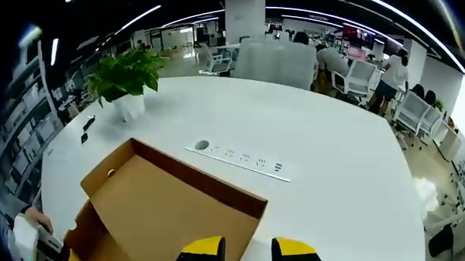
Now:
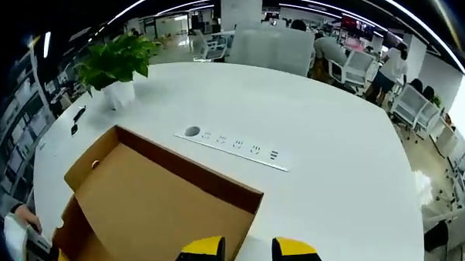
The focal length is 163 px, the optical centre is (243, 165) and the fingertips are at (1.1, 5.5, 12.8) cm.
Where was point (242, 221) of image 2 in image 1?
[247, 226]
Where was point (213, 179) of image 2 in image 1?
[221, 187]
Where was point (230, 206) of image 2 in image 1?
[237, 212]
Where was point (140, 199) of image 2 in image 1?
[156, 205]
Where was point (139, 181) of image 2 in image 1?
[155, 189]
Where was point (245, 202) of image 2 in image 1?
[250, 209]
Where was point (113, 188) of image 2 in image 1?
[130, 195]
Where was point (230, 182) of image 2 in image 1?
[236, 191]
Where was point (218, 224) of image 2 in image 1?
[224, 229]
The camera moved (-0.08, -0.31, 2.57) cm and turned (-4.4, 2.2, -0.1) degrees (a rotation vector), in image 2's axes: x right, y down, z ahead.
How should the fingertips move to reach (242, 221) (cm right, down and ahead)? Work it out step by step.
In image 1: (247, 226)
Lens distortion: too large to triangulate
Depth by eye ≈ 18.3 cm
Right of the camera ≈ -0.1 cm
Down from the camera ≈ 6.6 cm
From the fingertips = (right, down, depth) - fingertips = (-0.1, 6.6, 18.3) - (1.1, 5.5, 12.8) = (-1.2, 1.1, 5.5) cm
Between the fingers? no
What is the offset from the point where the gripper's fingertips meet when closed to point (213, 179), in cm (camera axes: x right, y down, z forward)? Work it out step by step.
In image 1: (221, 187)
Lens distortion: small
Without the rotation = (221, 187) rotated by (4.4, -2.2, 0.1) degrees = (215, 174)
Parallax in y = 174 - 179 = -5 px, too small to triangulate
Depth by eye ≈ 18.4 cm
Right of the camera = (x - centre x) · depth / focal length = (213 - 243) · 18.4 / 163 = -3.4 cm
Down from the camera = (y - centre y) · depth / focal length = (179 - 165) · 18.4 / 163 = 1.6 cm
From the fingertips = (right, down, depth) - fingertips = (-3.4, 1.6, 18.4) - (1.1, 5.5, 12.8) = (-4.5, -3.9, 5.6) cm
Between the fingers? no
